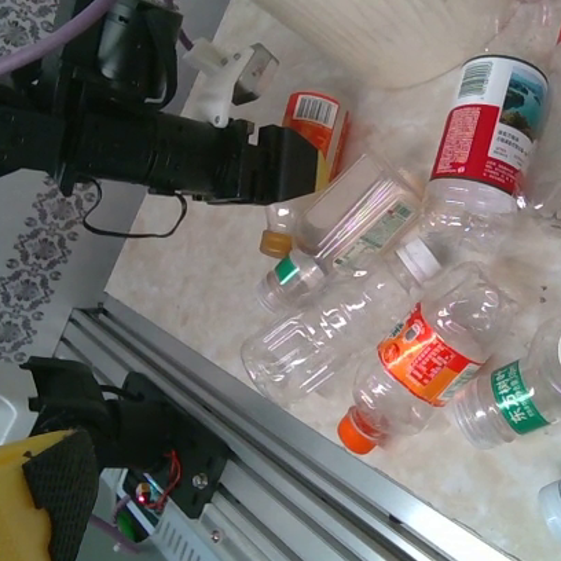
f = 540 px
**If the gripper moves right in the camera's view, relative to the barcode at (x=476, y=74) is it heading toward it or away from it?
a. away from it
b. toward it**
b. toward it

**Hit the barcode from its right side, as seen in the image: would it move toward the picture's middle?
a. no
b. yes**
b. yes

